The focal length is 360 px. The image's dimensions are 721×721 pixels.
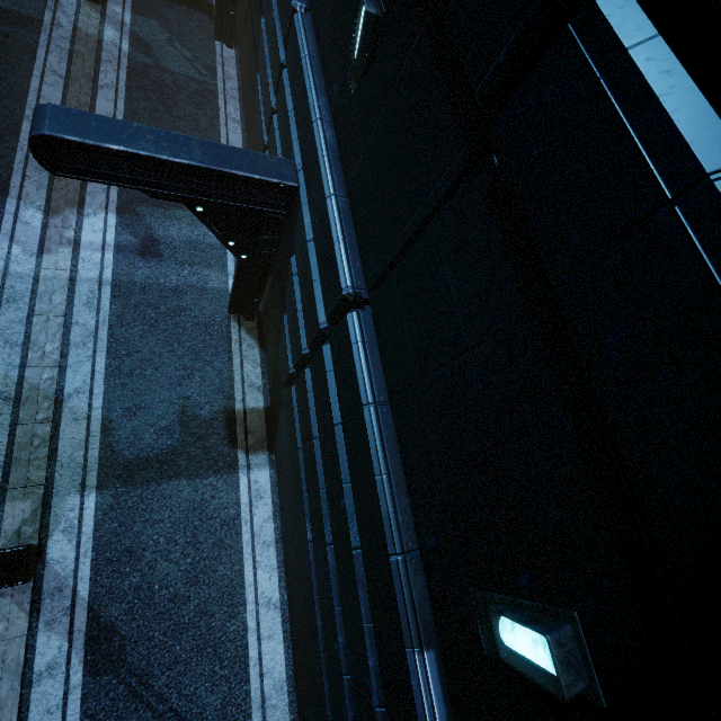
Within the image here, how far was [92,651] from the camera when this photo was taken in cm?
653

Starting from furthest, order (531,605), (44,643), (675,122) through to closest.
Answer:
1. (44,643)
2. (531,605)
3. (675,122)

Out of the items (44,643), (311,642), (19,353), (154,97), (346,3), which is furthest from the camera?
(154,97)

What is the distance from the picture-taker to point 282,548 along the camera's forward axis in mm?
8383

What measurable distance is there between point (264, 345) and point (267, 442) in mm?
2696

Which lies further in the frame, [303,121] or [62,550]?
[62,550]

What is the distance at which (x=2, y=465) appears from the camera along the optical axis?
276 inches

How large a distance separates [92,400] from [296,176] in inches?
258

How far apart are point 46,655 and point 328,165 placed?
9.46 metres

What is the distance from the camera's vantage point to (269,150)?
27.2 ft

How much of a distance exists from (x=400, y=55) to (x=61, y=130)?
4496 mm

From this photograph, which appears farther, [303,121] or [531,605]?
[303,121]

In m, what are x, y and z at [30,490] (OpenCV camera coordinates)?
(-6.40, 2.53, 7.00)

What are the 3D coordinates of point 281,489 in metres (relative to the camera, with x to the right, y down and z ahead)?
(-1.86, 3.03, 8.46)

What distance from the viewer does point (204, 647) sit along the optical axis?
7.17 m

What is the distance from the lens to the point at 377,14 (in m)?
3.96

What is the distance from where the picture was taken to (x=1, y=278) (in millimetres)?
8156

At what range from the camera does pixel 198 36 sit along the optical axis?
13.8 meters

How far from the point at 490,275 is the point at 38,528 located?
906 cm

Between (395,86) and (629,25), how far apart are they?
8.66 feet

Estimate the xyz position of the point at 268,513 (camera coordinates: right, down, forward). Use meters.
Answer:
(-2.18, 3.62, 8.55)

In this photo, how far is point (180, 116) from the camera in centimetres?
1198

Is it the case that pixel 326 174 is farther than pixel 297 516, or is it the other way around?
pixel 297 516
